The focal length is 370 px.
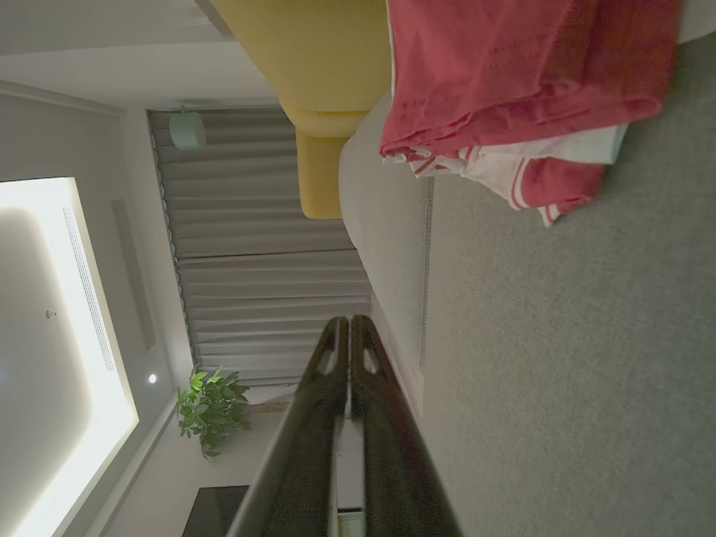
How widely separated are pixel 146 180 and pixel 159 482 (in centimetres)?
268.8

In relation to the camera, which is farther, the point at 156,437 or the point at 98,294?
the point at 156,437

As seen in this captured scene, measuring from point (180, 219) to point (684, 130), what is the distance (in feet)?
13.119

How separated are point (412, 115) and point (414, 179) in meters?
0.414

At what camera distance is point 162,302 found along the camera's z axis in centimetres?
374.4

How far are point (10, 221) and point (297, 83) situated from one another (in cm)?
219.8

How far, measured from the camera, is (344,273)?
3921 mm

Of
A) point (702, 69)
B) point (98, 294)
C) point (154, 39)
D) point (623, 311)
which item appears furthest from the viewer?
point (98, 294)

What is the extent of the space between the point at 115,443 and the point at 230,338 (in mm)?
1467

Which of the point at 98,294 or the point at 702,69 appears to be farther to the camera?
the point at 98,294

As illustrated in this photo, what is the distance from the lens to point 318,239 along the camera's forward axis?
12.477ft

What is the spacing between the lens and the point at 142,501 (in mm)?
2662

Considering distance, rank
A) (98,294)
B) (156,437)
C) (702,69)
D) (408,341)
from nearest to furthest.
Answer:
(702,69), (408,341), (98,294), (156,437)

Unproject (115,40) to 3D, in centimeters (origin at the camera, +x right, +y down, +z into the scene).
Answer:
(-102.4, -96.6, 155.7)

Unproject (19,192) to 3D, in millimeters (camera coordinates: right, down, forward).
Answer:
(-2065, -468, 2155)

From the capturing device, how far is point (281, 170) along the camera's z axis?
360.0 cm

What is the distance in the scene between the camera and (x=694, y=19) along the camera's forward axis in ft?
0.367

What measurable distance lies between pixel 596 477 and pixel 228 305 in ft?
13.291

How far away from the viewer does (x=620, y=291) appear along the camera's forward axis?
14.3 cm

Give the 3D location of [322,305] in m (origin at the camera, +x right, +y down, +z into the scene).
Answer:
(-0.391, 0.405, 3.998)

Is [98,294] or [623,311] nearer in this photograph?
[623,311]

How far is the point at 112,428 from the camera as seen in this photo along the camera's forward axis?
9.335 ft

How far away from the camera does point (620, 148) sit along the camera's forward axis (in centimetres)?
14.3
